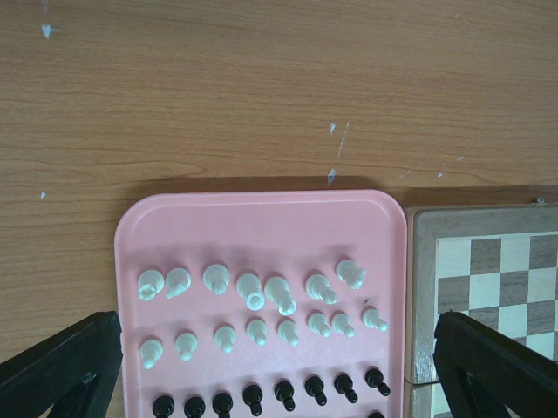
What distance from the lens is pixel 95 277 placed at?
0.783ft

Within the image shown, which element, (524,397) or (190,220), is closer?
(524,397)

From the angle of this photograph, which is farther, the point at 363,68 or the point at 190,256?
the point at 363,68

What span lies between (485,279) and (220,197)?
0.753 feet

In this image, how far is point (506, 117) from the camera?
0.305 meters

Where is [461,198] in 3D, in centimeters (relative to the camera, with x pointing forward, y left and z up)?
(30.1, -16.5, 1.1)

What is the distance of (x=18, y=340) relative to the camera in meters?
0.231

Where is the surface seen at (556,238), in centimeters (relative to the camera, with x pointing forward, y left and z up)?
(29.8, -24.9, -2.4)

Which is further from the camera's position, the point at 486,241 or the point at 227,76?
the point at 486,241

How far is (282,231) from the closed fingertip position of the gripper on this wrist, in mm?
170

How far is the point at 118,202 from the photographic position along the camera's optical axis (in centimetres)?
23.8

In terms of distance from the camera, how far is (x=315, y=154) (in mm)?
268

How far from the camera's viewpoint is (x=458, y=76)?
29.1 centimetres

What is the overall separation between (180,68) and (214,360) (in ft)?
0.716

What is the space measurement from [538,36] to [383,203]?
8.47 inches

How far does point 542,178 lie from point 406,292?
18.1 centimetres

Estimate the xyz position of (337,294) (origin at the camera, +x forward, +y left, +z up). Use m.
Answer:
(0.279, -0.051, -0.069)

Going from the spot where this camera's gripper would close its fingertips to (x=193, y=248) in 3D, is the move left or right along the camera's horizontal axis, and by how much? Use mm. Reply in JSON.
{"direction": "left", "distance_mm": 61}

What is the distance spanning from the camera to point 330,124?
0.881ft

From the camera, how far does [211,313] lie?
25.6 centimetres

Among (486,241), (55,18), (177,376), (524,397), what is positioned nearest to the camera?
(524,397)

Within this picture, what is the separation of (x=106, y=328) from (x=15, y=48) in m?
0.224

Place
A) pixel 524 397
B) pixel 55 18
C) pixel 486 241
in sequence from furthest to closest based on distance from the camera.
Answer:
pixel 486 241, pixel 55 18, pixel 524 397

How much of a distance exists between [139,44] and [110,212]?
4.63 inches

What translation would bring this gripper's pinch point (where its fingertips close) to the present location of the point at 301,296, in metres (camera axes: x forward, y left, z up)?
(0.177, -0.020, -0.034)

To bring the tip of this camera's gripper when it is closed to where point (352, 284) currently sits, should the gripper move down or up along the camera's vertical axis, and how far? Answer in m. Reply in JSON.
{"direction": "down", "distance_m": 0.021}

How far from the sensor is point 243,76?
0.251 metres
